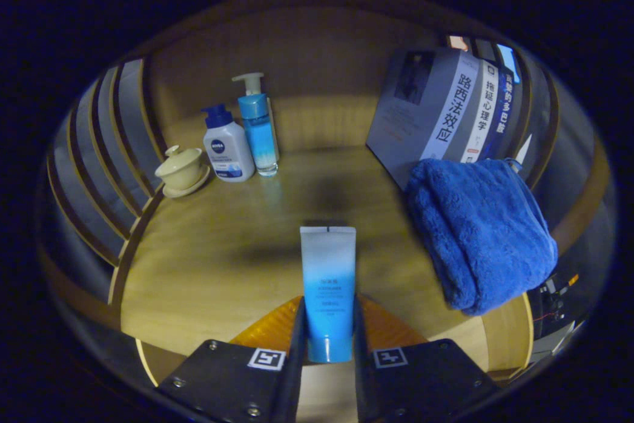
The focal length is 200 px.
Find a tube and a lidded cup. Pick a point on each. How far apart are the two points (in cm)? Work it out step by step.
Tube: pixel (327, 291), depth ≈ 12.4 cm
Lidded cup: pixel (181, 169), depth ≈ 21.5 cm
Offset across the image ≈ 25.8 cm
Depth offset = 21.5 - 12.4 = 9.1 cm
Distance = √(offset across the image² + depth offset²) = √(25.8² + 9.1²) = 27.4 cm
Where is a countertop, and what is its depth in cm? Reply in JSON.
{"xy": [212, 254], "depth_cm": 18.6}
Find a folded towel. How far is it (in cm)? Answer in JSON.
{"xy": [478, 233], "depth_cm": 13.0}
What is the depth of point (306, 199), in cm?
24.9
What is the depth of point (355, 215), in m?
0.229
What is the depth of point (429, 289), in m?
0.163
